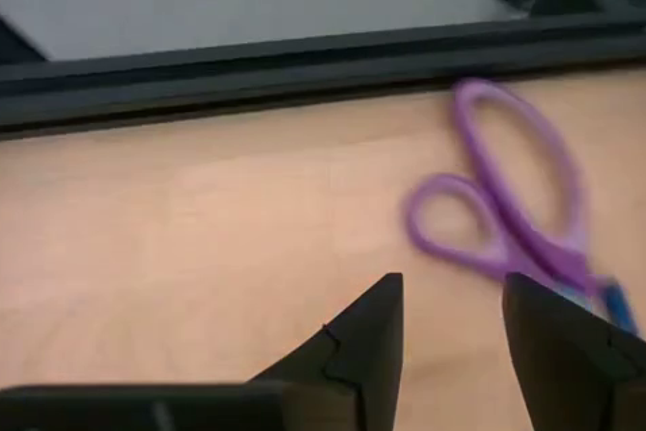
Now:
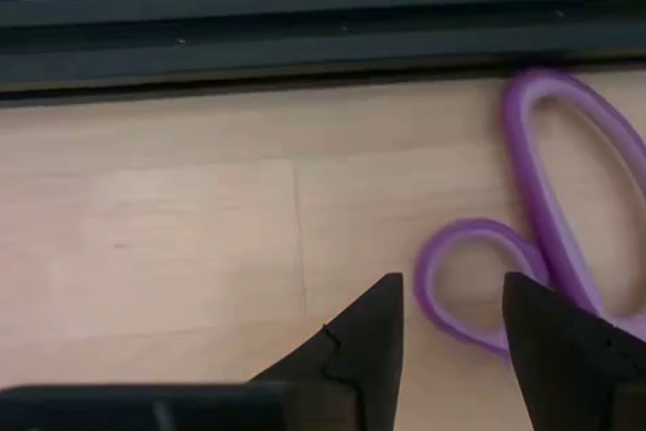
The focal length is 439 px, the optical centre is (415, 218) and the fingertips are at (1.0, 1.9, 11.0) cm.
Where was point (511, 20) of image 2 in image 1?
[449, 50]
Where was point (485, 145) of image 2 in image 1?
[444, 132]
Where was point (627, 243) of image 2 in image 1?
[550, 190]
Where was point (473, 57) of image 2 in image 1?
[427, 72]
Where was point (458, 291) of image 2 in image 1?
[439, 227]
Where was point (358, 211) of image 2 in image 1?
[362, 179]
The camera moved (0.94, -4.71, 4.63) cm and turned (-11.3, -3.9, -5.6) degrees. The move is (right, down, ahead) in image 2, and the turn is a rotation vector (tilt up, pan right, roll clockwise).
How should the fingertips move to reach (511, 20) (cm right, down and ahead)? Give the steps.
In image 1: (449, 50)
Lens distortion: small
Without the rotation = (449, 50) rotated by (11.3, 3.9, 5.6) degrees = (507, -55)
Shift in y = -55 - 20 = -75 px
Pixels from centre = -55 - 218 = -273 px
Depth = (focal length * move down - pixels from centre * move ahead) / shift = (439 * (-4.71) - (-273) * 4.63) / (-75) = (-2067.69 - (-1263.99)) / (-75) = -803.7 / (-75) = 10.7 cm
Right of the camera = (x - centre x) * depth / focal length = (511 - 415) * 10.7 / 439 = 2.3 cm
Down from the camera = (y - centre y) * depth / focal length = (20 - 218) * 10.7 / 439 = -4.8 cm
From the fingertips = (right, down, depth) - fingertips = (2.3, -4.8, 10.7) - (1.0, 1.9, 11.0) = (1.3, -6.7, -0.3) cm
Would the fingertips close on that exact spot? no
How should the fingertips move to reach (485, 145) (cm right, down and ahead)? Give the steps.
In image 1: (444, 132)
Lens distortion: small
Without the rotation = (444, 132) rotated by (11.3, 3.9, 5.6) degrees = (490, 41)
Shift in y = 41 - 145 = -104 px
Pixels from centre = 41 - 218 = -177 px
Depth = (focal length * move down - pixels from centre * move ahead) / shift = (439 * (-4.71) - (-177) * 4.63) / (-104) = (-2067.69 - (-819.51)) / (-104) = -1248.18 / (-104) = 12.0 cm
Right of the camera = (x - centre x) * depth / focal length = (485 - 415) * 12.0 / 439 = 1.9 cm
Down from the camera = (y - centre y) * depth / focal length = (145 - 218) * 12.0 / 439 = -2.0 cm
From the fingertips = (right, down, depth) - fingertips = (1.9, -2.0, 12.0) - (1.0, 1.9, 11.0) = (0.9, -3.9, 1.0) cm
Would the fingertips close on that exact spot? no
